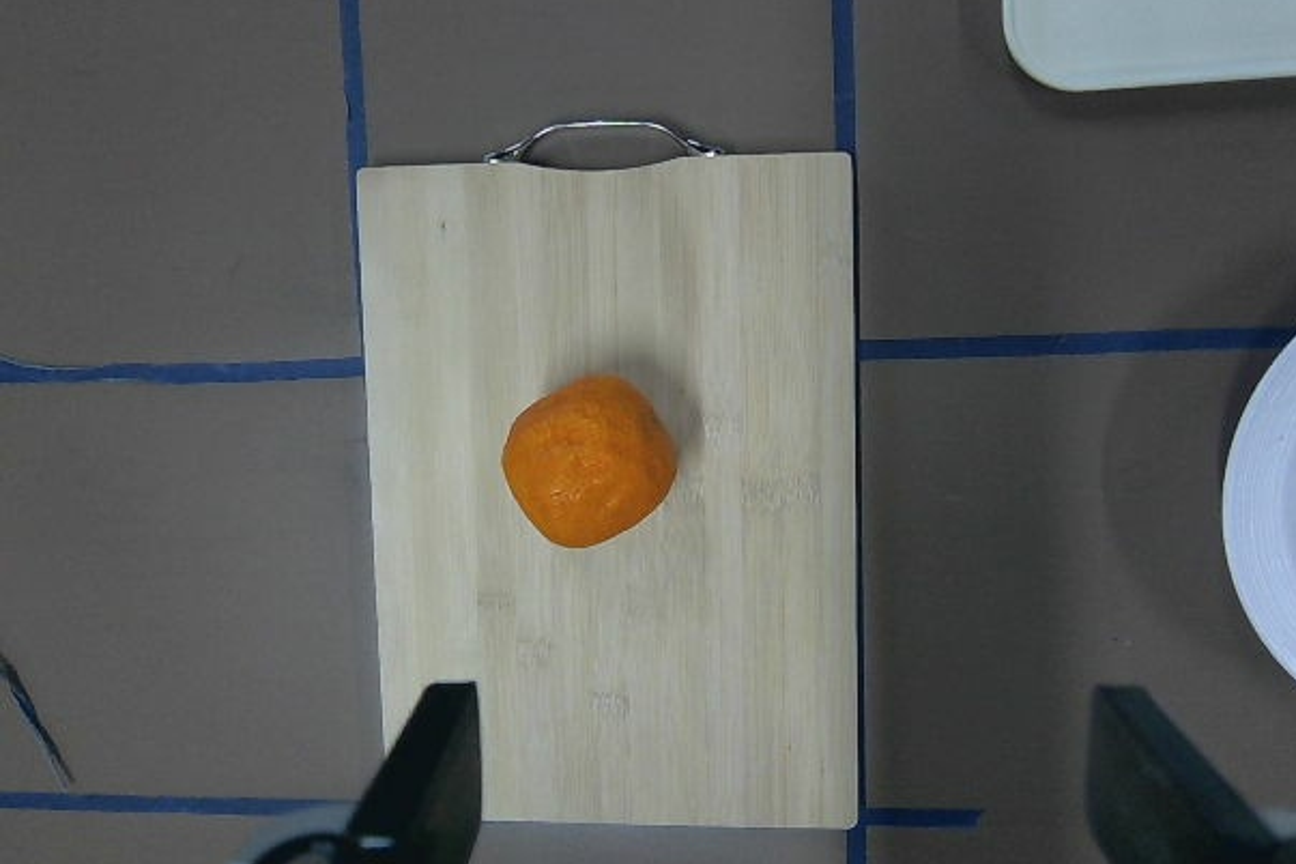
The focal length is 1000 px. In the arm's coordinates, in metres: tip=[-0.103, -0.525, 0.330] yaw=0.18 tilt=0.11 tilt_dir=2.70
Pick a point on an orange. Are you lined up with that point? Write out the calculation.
Orange: pixel (592, 463)
Where the gripper would land: (783, 452)
Offset right in the picture ≈ -0.080 m
Offset up in the picture ≈ 0.005 m
Picture right, in the arm's axes = (cos(yaw), sin(yaw)) = (cos(0.18), sin(0.18)) = (0.984, 0.179)
Picture up, in the arm's axes = (-sin(yaw), cos(yaw)) = (-0.179, 0.984)
Move = offset right · picture right + offset up · picture up = -0.080 · (0.984, 0.179) + 0.005 · (-0.179, 0.984) = (-0.080, -0.009) m
Target = tip + move = (-0.103, -0.525) + (-0.080, -0.009) = (-0.183, -0.534) m
Length of the move = √((-0.080)² + (-0.009)²) = 0.081 m
Lined up (within 0.02 m)? 0.081 ≥ 0.02, so no
